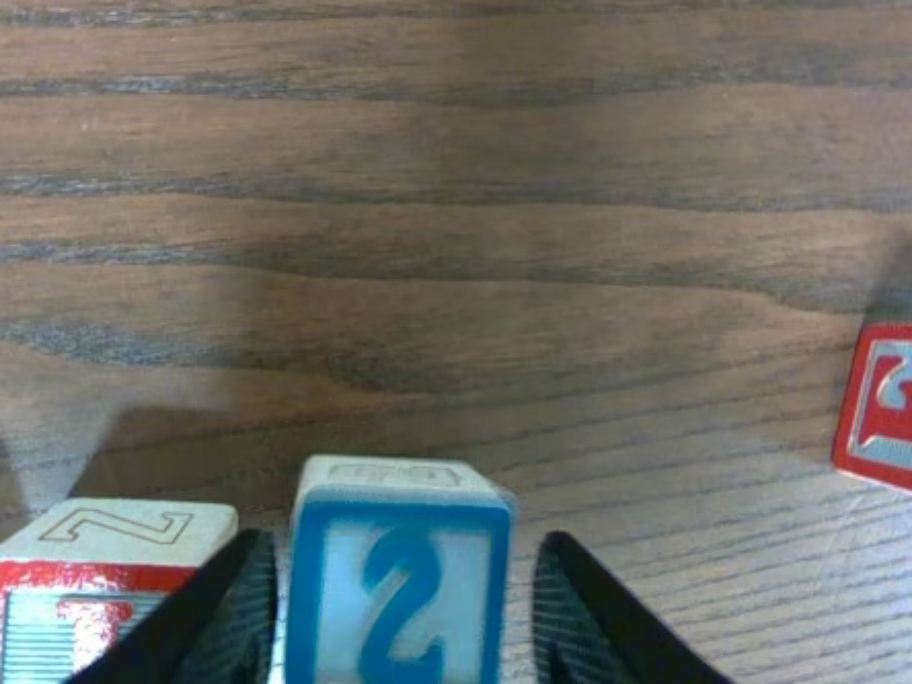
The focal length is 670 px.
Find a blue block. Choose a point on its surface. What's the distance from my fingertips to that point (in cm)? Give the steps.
Where the fingertips would meet: pixel (393, 568), depth ~ 9.5 cm
Blue block: pixel (401, 522), depth ~ 8.9 cm
Ahead = object depth - fingertip depth = 8.9 - 9.5 = -0.6 cm
Right of the fingertips ~ 0.1 cm
Down from the fingertips ~ -0.8 cm
Distance = sqrt(ahead**2 + right**2 + down**2) = sqrt((-0.6)**2 + 0.1**2 + (-0.8)**2) = 1.0 cm
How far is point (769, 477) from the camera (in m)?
0.130
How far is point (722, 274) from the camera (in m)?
0.128
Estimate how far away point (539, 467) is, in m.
0.124
